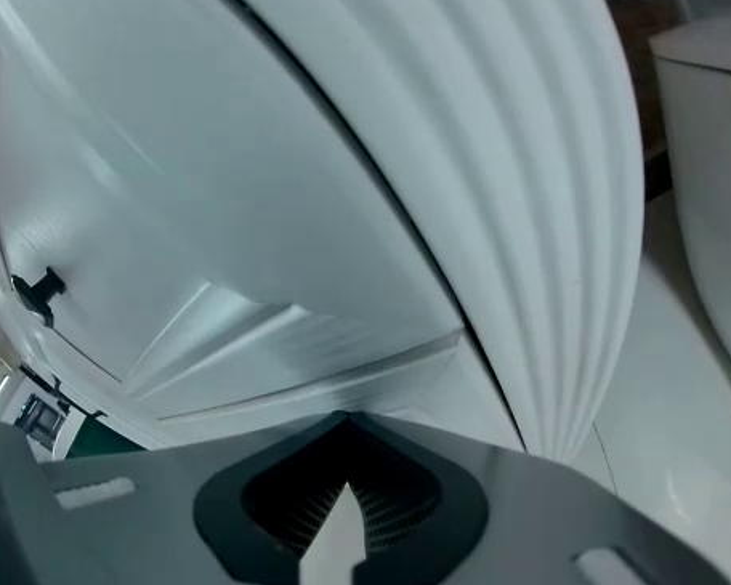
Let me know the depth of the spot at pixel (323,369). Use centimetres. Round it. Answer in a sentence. The camera sees the spot at pixel (323,369) at a depth of 10 centimetres.
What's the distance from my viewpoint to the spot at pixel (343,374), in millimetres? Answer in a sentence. The camera is separated from the spot at pixel (343,374) by 94 millimetres.
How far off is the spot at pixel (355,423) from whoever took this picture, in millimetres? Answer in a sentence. The distance between the lens and the spot at pixel (355,423) is 88 millimetres.
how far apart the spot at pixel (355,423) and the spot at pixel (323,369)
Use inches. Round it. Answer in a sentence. A string stretched from the spot at pixel (355,423) to the spot at pixel (323,369) would measure 1 inch.
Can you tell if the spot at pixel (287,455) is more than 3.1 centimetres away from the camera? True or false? true
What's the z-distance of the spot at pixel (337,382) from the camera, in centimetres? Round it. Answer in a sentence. The spot at pixel (337,382) sits 10 centimetres from the camera.
